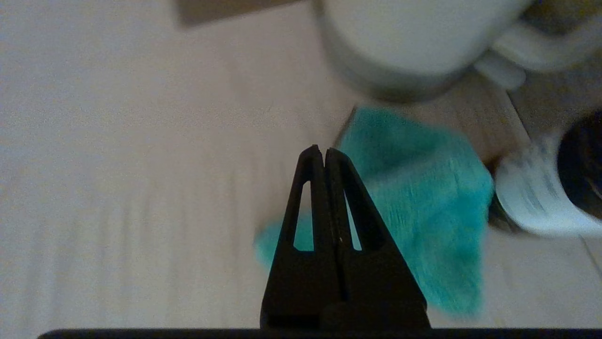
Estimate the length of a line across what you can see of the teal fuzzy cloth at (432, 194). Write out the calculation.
True size ~ 14.0 cm
Edge pixels: (384, 109), (481, 279)
Apparent size = sqrt((481 - 384)**2 + (279 - 109)**2) = 196 px
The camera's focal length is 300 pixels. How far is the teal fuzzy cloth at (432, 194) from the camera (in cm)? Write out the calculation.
Depth = focal length * true size / apparent size = 300 * 14.0 / 196 = 21.4 cm
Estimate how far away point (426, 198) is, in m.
0.199
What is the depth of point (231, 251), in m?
0.236
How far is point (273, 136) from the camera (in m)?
0.258
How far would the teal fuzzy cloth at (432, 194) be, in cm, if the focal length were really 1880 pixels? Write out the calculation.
Depth = focal length * true size / apparent size = 1880 * 14.0 / 196 = 134.3 cm
